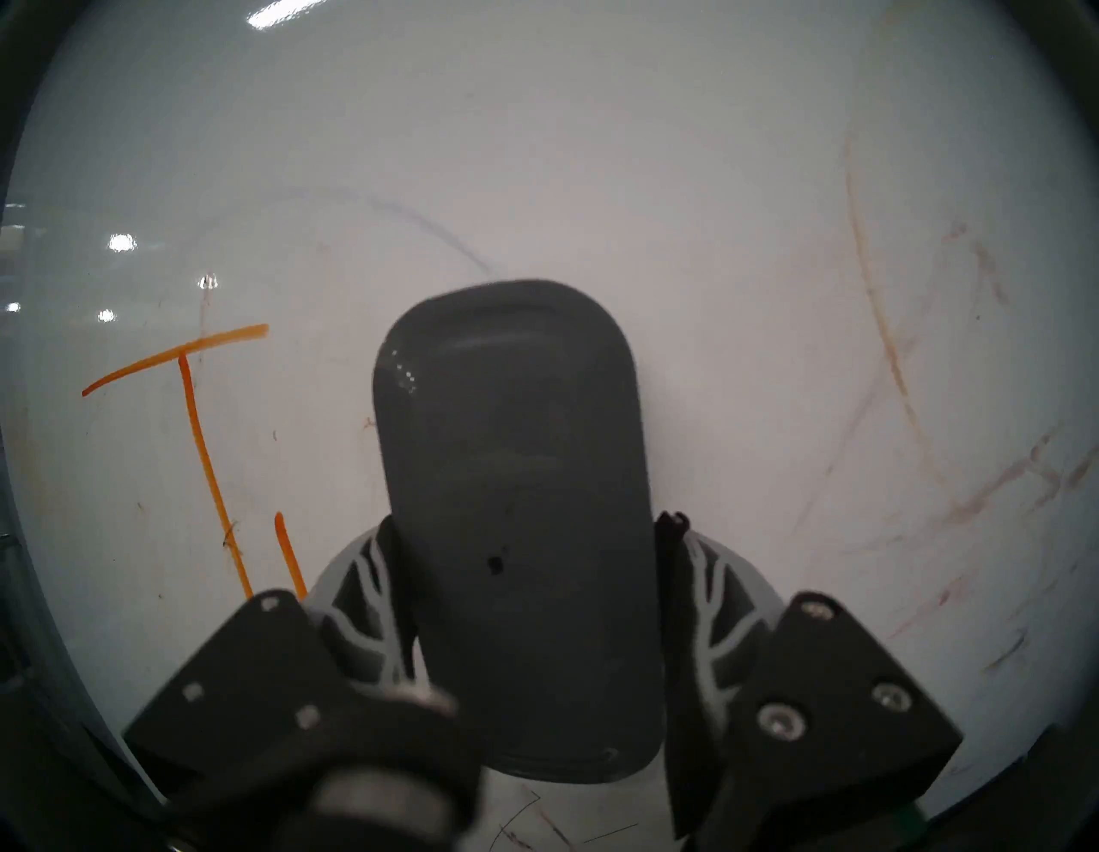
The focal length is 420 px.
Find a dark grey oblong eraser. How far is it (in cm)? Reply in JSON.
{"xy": [509, 409], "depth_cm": 8.1}
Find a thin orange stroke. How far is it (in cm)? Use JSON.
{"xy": [280, 524], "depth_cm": 12.9}
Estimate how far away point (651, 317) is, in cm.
9.6
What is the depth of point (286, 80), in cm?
10.2
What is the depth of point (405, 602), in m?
0.092
